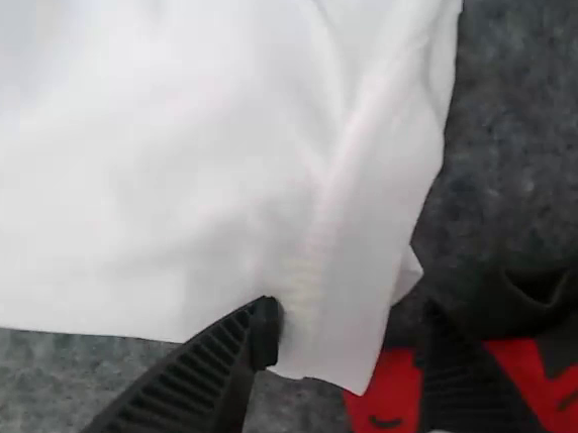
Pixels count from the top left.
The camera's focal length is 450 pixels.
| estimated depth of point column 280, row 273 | 13 cm |
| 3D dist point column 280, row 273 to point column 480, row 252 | 6 cm |
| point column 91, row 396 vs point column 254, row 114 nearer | point column 254, row 114 |
